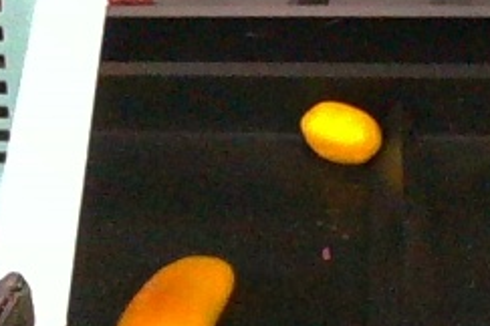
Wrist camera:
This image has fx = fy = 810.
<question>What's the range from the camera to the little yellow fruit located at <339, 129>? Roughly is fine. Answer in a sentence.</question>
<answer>The distance between the lens and the little yellow fruit located at <339, 129> is 29 inches.</answer>
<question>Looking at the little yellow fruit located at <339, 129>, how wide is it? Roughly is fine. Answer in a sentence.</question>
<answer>The little yellow fruit located at <339, 129> has a width of 3 inches.</answer>
